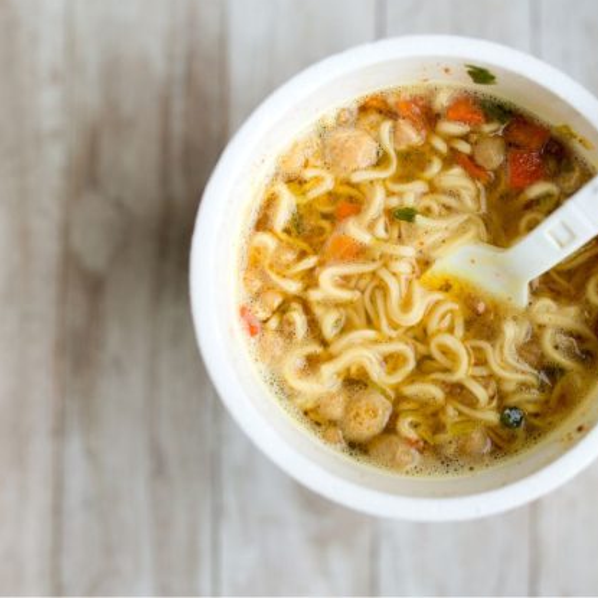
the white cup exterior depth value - 33.8 centimeters
